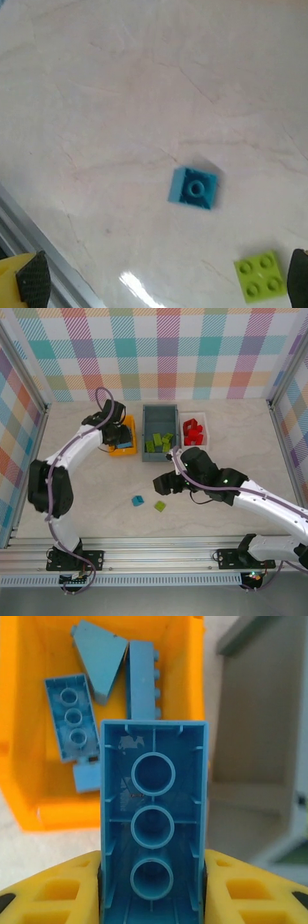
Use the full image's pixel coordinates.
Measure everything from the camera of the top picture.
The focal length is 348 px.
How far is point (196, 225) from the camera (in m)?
0.31
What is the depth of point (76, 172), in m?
0.39
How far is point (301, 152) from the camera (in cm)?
29.0
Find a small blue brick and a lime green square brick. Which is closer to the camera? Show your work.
Small blue brick: at (194, 188), depth ~ 30.6 cm
Lime green square brick: at (260, 275), depth ~ 25.7 cm
Comparison: 25.7 < 30.6
Answer: lime green square brick
